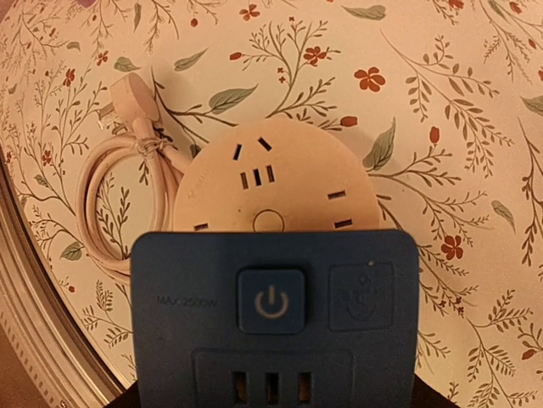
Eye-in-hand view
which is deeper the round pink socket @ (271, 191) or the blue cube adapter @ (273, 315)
The round pink socket is further.

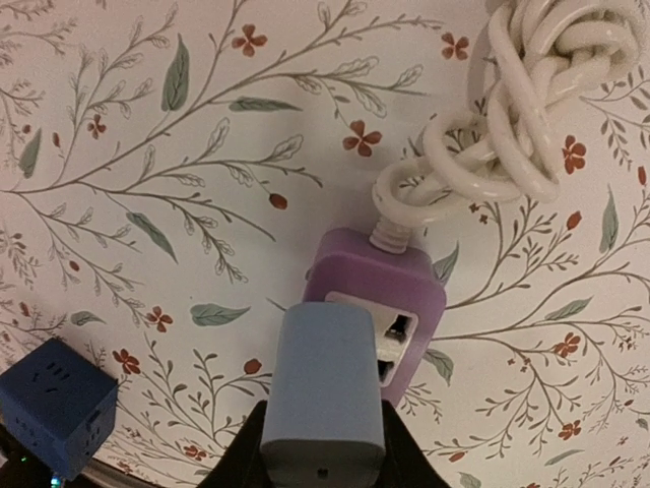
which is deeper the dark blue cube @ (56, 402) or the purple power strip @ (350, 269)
The dark blue cube is further.

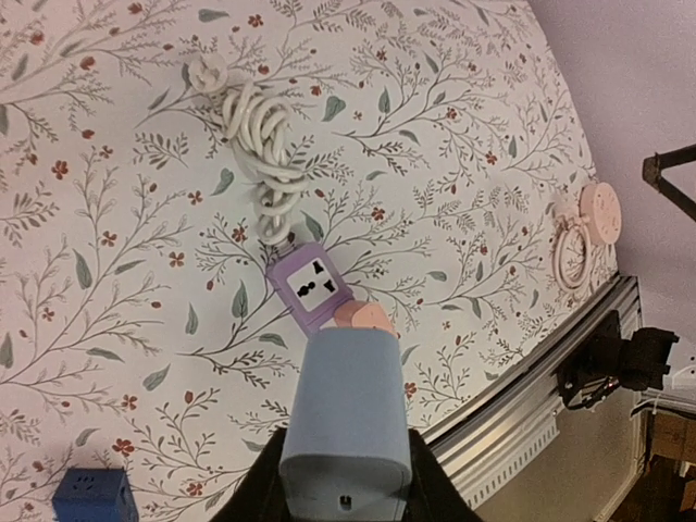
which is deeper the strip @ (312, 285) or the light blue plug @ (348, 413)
The strip is further.

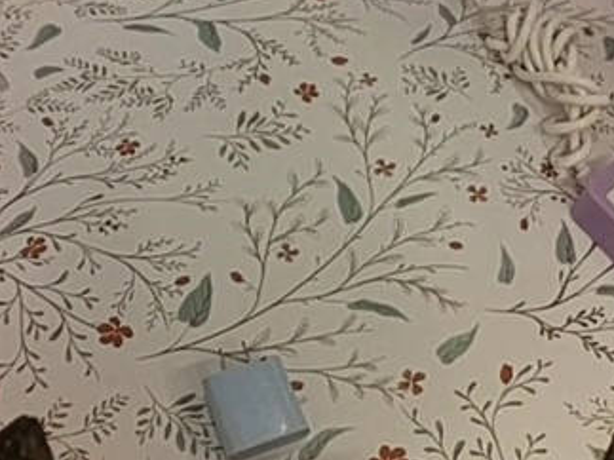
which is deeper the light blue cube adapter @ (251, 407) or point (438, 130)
Point (438, 130) is further.

